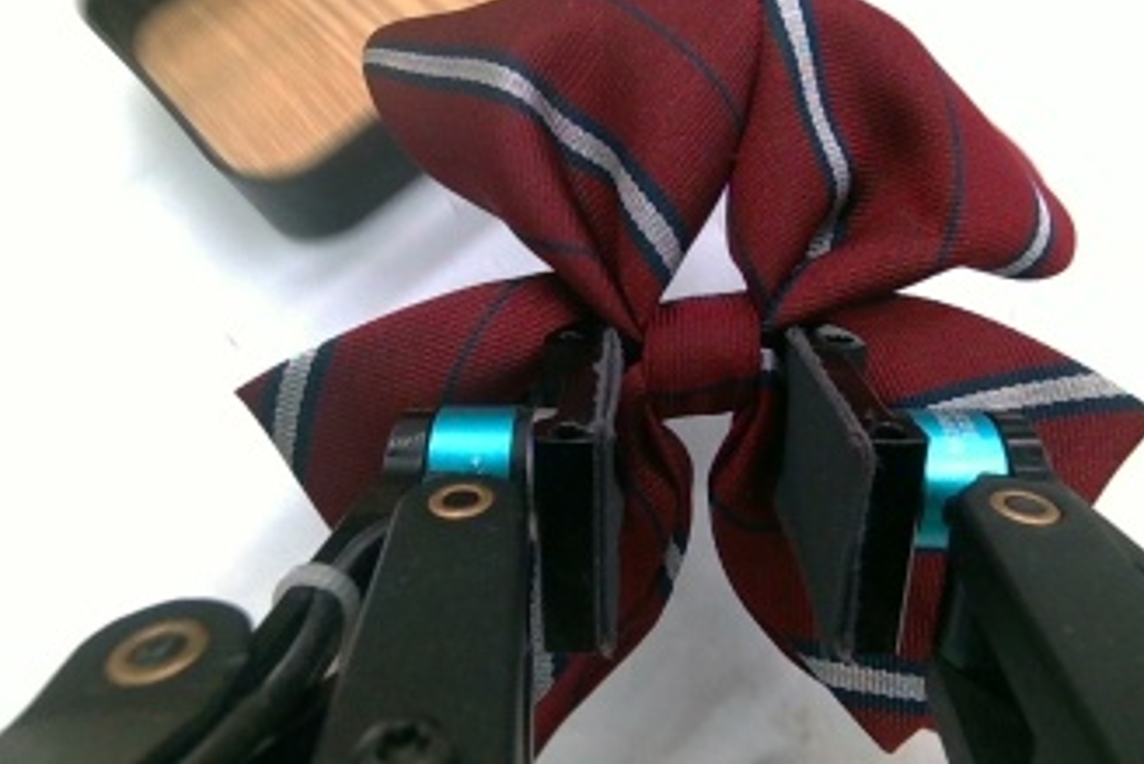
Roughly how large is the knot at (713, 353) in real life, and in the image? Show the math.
Physical span ≈ 1.4 cm
Endpoints: (643, 361), (761, 349)
Span in pixels = √((761 - 643)² + (361 - 349)²) = 119 px
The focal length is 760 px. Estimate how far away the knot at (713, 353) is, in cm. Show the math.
Depth = focal length · physical span / span in pixels = 760 · 1.4 / 119 = 8.9 cm
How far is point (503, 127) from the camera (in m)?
0.09
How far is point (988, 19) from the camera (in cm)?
20.7
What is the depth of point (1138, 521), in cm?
15.9
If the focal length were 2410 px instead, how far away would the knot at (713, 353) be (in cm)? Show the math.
Depth = focal length · physical span / span in pixels = 2410 · 1.4 / 119 = 28.4 cm
